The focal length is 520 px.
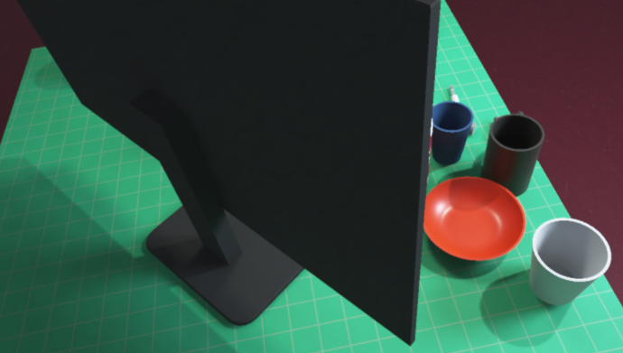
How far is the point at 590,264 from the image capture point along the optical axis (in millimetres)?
609

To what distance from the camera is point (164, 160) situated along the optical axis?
1.929 ft

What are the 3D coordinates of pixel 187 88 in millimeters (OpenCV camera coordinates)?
(-112, -79, 477)

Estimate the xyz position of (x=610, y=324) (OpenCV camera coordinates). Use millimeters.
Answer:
(361, 179, 606)

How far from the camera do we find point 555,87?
1.904 m

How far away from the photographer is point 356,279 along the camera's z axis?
494 millimetres

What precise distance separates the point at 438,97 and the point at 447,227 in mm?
275

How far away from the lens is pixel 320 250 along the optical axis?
511 millimetres

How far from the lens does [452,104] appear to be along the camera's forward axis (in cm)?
76.6

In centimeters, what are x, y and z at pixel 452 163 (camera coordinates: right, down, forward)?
(21.9, -2.0, 79.3)

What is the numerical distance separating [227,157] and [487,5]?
6.880ft

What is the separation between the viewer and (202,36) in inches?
15.32

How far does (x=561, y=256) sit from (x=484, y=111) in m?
0.300

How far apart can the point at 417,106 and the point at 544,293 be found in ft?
1.490

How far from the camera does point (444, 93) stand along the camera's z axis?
898mm

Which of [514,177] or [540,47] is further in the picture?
[540,47]

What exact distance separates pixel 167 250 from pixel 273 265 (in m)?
0.157

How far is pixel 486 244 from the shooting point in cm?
69.3

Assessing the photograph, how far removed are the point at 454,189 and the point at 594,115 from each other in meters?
1.338
